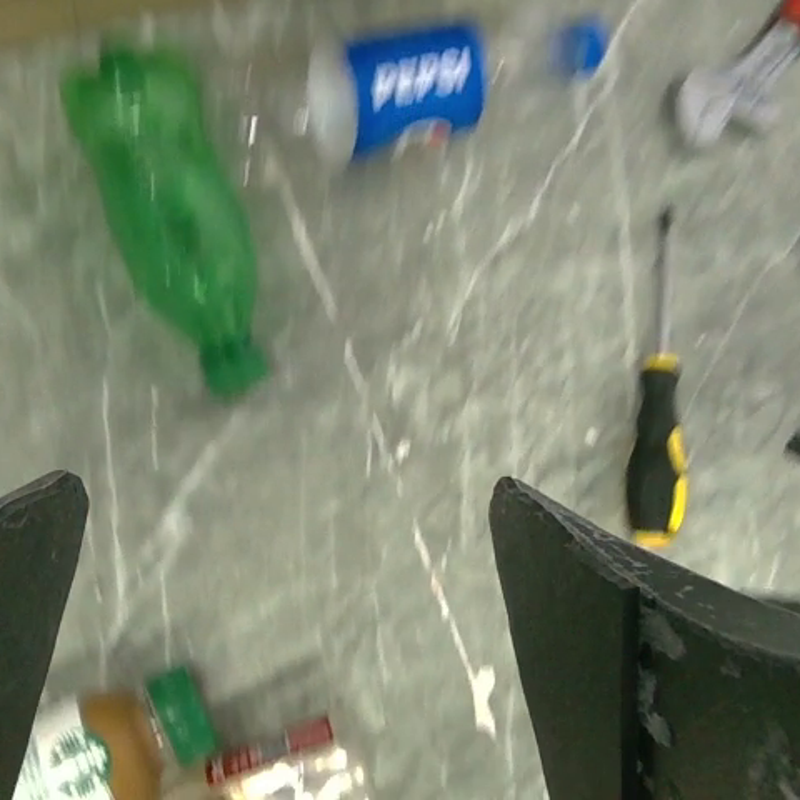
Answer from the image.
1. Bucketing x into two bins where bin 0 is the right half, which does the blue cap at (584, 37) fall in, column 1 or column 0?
column 0
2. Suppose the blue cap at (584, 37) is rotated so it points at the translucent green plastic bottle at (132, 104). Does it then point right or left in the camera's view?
left
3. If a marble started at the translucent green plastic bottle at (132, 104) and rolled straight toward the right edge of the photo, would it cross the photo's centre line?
yes
